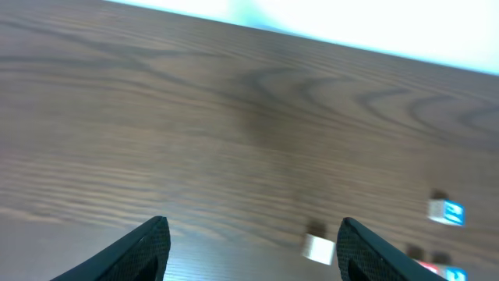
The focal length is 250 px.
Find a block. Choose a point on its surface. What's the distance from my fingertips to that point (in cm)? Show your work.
Where the fingertips would meet: at (248, 230), depth: about 9.5 cm
Block: at (446, 211), depth: about 37.9 cm
Forward = object depth - fingertip depth = 37.9 - 9.5 = 28.4 cm
Right of the fingertips: about 29.6 cm
Down from the fingertips: about 7.3 cm
Straight-line distance = sqrt(forward^2 + right^2 + down^2) = sqrt(28.4^2 + 29.6^2 + 7.3^2) = 41.7 cm
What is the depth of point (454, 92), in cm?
47.0
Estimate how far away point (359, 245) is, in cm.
7.8
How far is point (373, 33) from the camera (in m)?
0.436
